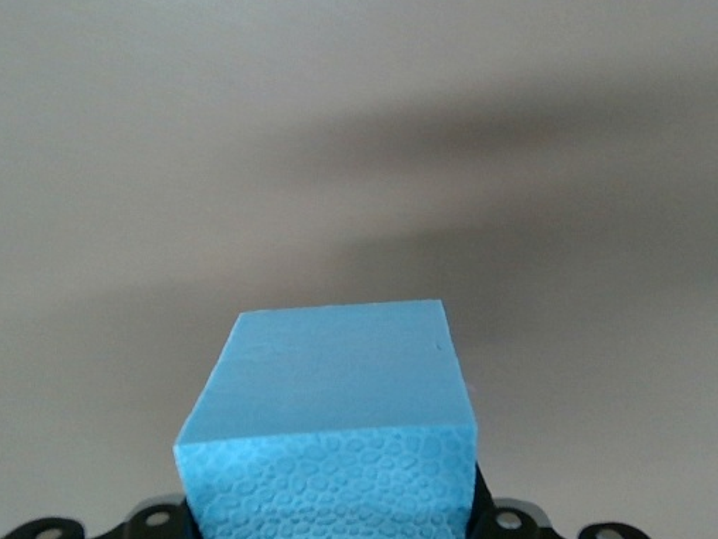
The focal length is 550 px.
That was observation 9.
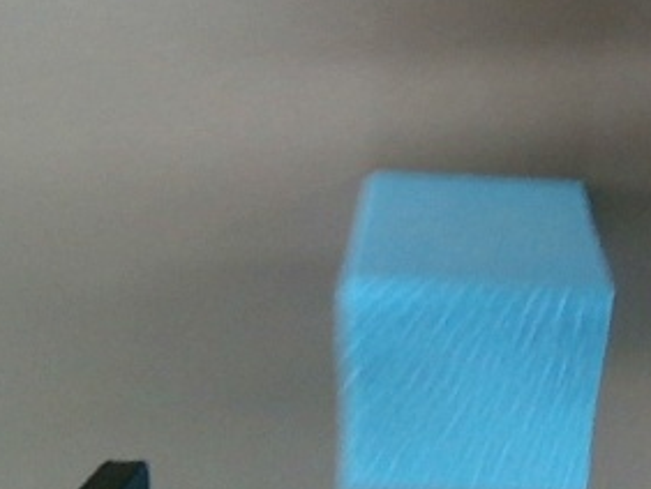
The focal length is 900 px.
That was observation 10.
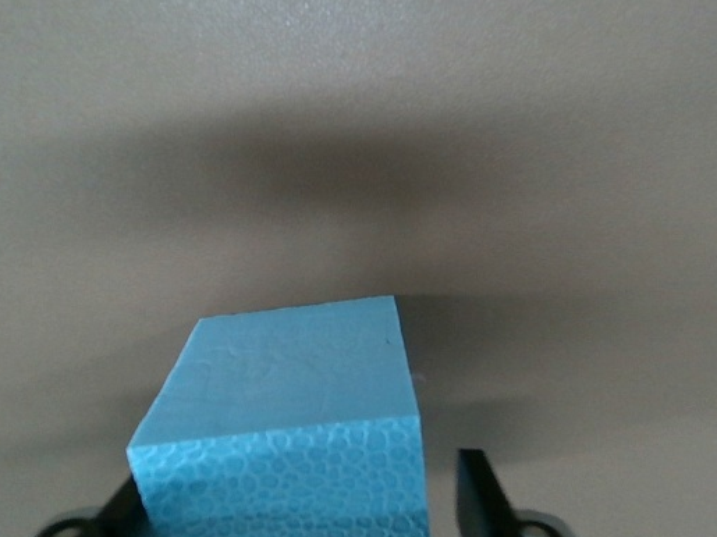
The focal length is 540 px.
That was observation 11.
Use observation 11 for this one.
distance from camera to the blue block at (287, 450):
11.3cm
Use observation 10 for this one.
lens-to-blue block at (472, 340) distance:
21.3cm
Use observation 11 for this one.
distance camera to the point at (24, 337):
16.9cm
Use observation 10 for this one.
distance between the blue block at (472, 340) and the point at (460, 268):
1.7cm
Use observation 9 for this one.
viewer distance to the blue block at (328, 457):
11.9cm
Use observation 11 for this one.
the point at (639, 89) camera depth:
15.0cm
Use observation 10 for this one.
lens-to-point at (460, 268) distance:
21.4cm
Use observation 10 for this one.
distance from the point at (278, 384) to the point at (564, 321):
12.1cm
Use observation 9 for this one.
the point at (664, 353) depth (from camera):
32.5cm
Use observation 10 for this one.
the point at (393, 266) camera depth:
21.6cm
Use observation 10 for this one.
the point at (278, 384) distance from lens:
30.3cm
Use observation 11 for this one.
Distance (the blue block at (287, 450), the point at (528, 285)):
9.5cm
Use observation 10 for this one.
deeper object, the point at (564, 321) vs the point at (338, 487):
The point at (338, 487)
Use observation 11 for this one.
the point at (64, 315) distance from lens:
16.7cm
